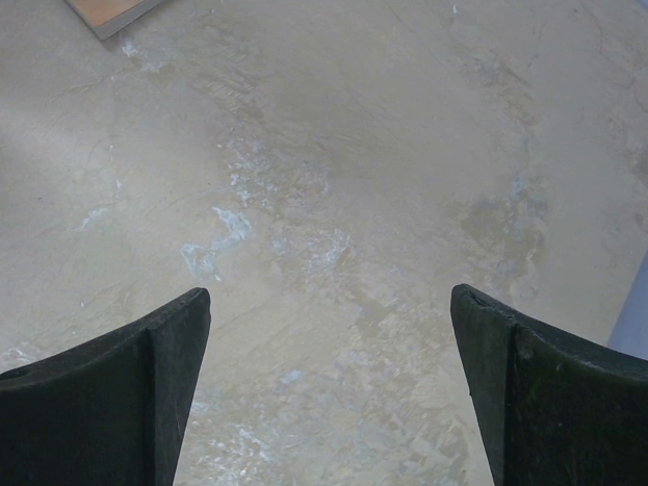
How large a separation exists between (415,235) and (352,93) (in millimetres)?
131

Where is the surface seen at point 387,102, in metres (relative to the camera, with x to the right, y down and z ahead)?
(0.054, -0.120, 0.350)

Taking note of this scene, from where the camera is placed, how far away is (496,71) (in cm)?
37.5

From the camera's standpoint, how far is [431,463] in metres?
0.329

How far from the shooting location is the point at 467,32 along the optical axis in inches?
14.66

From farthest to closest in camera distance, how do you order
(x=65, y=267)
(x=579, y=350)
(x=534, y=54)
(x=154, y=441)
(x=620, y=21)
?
(x=620, y=21) → (x=534, y=54) → (x=65, y=267) → (x=154, y=441) → (x=579, y=350)

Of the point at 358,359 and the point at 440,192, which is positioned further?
the point at 440,192

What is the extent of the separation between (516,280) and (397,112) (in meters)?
0.181

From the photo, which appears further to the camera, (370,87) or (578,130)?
(578,130)

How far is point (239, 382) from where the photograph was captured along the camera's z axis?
305mm

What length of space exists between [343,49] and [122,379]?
0.328 meters

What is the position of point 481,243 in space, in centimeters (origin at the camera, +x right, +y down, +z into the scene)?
(13.8, 0.0, 35.6)

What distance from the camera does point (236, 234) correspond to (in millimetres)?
315

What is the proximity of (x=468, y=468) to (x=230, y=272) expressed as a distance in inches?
10.08

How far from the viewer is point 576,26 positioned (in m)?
0.399

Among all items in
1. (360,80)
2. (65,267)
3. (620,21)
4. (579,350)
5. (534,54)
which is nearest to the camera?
(579,350)

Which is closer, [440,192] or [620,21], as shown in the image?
[440,192]

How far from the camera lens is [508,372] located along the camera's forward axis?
0.328ft

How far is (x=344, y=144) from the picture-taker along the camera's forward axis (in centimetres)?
33.9

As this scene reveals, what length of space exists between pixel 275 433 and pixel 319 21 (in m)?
0.335

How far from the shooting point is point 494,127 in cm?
36.9

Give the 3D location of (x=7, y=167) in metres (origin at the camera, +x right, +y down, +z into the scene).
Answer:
(-0.222, -0.053, 0.287)

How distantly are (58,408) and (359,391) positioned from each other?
0.917ft
